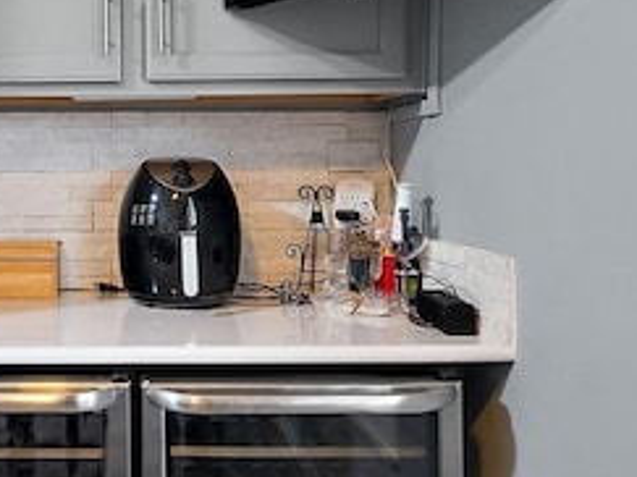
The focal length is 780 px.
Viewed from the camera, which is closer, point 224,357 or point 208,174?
point 224,357

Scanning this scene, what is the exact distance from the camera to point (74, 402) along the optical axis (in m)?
1.46

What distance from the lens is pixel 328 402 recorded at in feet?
5.17

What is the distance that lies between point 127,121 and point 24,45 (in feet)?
1.47

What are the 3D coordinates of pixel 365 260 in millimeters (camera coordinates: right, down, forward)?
(100, 51, 2044)

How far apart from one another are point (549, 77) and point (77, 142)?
1.22 m

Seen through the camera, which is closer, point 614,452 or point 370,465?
point 614,452

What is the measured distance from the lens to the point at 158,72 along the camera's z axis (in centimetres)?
182

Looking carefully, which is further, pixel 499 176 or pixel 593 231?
pixel 499 176

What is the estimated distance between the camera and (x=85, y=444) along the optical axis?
152 centimetres

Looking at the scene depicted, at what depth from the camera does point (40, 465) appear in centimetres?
151

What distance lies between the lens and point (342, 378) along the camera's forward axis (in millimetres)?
1611

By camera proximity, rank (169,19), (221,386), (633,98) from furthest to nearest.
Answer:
(169,19), (221,386), (633,98)

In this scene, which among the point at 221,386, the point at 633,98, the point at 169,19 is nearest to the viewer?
the point at 633,98

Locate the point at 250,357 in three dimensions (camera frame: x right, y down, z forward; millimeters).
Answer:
(-139, 226, 1529)

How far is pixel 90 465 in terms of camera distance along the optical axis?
5.04 feet

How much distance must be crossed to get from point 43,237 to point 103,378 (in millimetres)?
730

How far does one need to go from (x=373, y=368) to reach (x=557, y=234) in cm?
43

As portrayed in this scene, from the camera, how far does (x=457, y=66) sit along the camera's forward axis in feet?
6.15

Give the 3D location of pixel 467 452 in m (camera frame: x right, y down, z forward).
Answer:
(0.30, 0.46, 1.85)

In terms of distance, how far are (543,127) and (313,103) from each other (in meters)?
0.81

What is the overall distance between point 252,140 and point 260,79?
34cm

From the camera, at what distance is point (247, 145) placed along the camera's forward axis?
2220 millimetres
